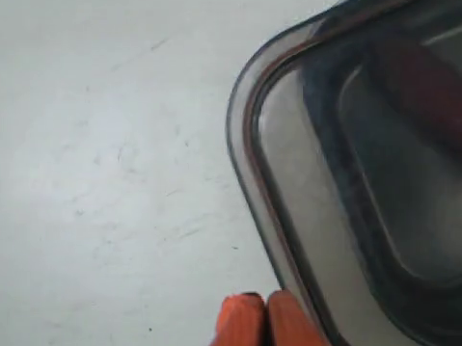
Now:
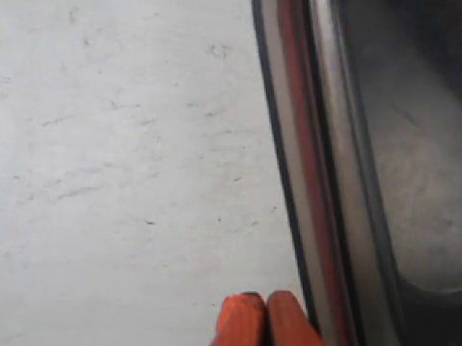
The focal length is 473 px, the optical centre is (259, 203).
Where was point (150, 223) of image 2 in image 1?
[235, 248]
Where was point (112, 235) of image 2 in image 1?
[212, 258]
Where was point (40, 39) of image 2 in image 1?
[162, 145]
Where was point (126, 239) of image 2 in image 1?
[221, 259]
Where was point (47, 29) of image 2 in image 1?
[165, 138]
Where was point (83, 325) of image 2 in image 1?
[201, 316]
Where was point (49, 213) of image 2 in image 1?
[175, 247]
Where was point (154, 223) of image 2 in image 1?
[237, 248]
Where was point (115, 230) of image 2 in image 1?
[214, 255]
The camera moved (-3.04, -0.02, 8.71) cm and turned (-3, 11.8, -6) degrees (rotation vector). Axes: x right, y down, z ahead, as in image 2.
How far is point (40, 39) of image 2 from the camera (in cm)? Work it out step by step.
In image 1: (162, 145)
Lens distortion: small
Corrected for the turn = (162, 145) rotated by (3, -11.8, 6) degrees = (62, 99)
Shift in y = 99 - 39 = 60 px
Pixels from centre = 99 - 203 = -104 px
Depth = (focal length * move down - pixels from centre * move ahead) / shift = (473 * (-0.02) - (-104) * 8.71) / 60 = (-9.46 - (-905.84)) / 60 = 896.38 / 60 = 14.9 cm
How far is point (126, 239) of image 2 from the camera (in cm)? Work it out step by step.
In image 1: (221, 259)
Lens distortion: small
Corrected for the turn = (221, 259) rotated by (3, -11.8, 6) degrees = (116, 226)
Shift in y = 226 - 239 = -13 px
Pixels from centre = 226 - 203 = 23 px
Depth = (focal length * move down - pixels from centre * move ahead) / shift = (473 * (-0.02) - 23 * 8.71) / (-13) = (-9.46 - 200.33) / (-13) = -209.79 / (-13) = 16.1 cm
